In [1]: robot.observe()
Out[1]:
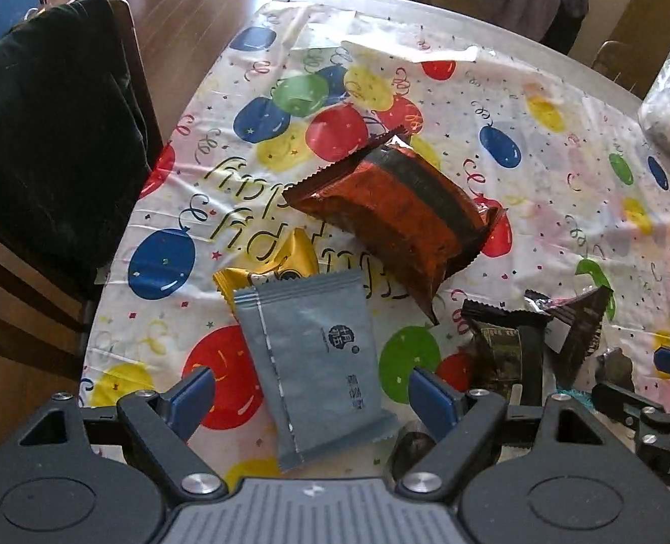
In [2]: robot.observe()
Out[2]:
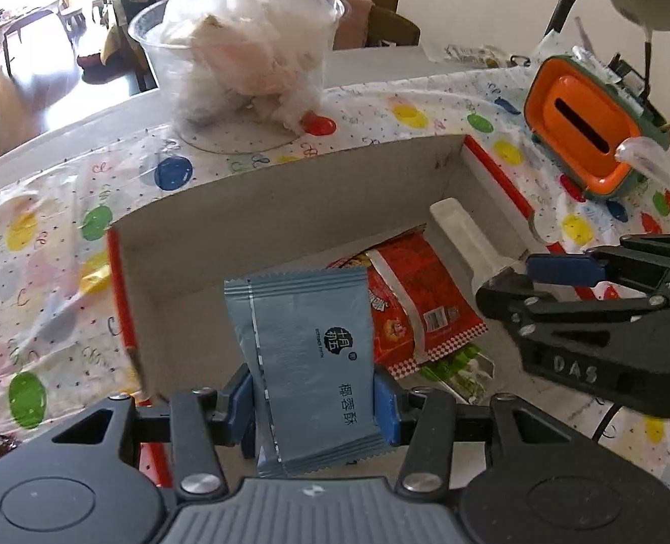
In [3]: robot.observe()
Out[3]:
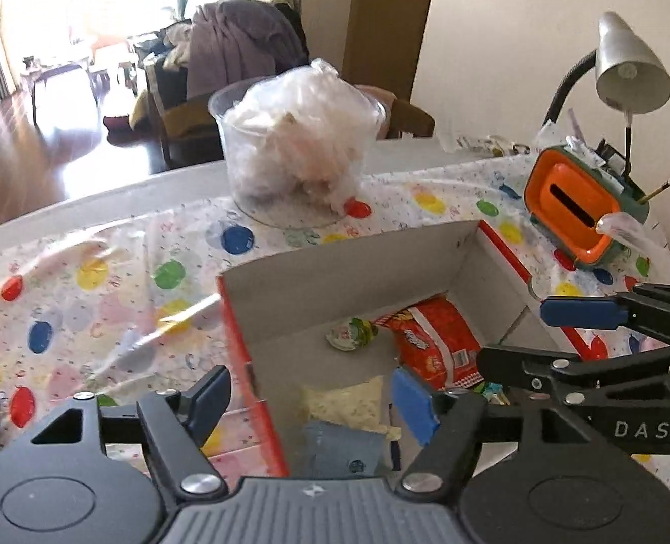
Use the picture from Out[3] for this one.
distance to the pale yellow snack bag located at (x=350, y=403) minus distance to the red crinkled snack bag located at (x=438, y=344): -51 mm
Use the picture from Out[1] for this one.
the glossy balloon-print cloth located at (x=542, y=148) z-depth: 295 mm
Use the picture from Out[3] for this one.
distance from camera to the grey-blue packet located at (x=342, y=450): 262 mm
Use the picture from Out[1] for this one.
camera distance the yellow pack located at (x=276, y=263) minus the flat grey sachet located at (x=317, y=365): 33 mm
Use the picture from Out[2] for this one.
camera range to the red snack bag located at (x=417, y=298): 262 mm
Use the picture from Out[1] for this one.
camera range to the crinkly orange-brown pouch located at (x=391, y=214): 182 mm
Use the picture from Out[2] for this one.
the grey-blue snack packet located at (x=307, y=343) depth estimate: 143 mm
